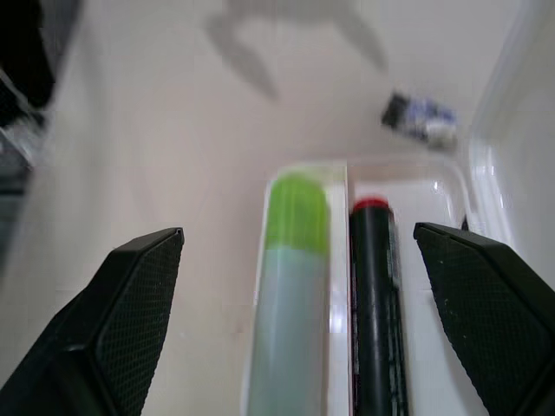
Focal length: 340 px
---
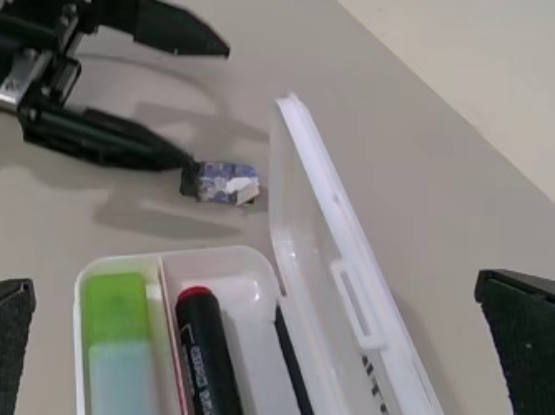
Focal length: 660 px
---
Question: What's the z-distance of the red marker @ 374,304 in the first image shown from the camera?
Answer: 14.1 centimeters

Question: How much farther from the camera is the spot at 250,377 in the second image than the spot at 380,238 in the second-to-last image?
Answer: 10.3 centimeters

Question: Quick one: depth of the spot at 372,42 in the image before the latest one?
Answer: 21.3 centimeters

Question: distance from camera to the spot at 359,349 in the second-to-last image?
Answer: 13.9 centimeters

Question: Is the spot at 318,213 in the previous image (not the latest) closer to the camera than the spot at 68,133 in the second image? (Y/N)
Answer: Y

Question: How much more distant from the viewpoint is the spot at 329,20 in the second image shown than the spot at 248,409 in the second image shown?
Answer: 21.2 centimeters

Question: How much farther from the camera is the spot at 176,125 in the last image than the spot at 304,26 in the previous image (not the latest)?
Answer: 13.3 centimeters

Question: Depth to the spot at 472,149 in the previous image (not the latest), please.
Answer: 17.4 centimeters

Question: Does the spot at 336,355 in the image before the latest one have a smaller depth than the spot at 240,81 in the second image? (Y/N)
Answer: Y

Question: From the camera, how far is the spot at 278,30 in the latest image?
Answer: 43.8 centimeters

